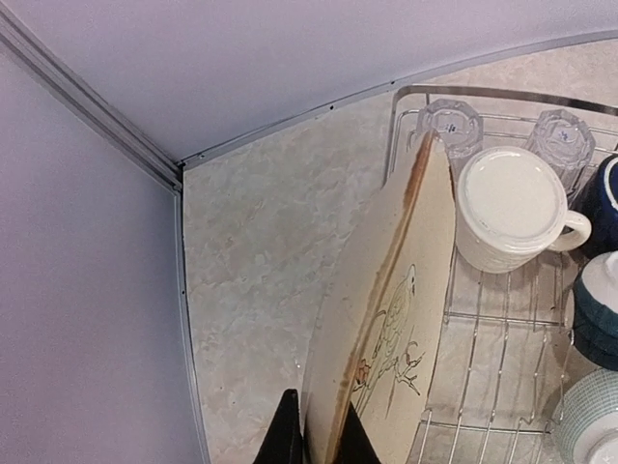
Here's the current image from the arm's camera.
**Say which is more distant from the camera: point (519, 28) or point (459, 447).**
Point (519, 28)

**Give me the direct distance from point (247, 264) to point (519, 28). A rough figure will do.**
558 millimeters

**Does point (247, 264) lie farther from the camera than point (527, 101)?**
Yes

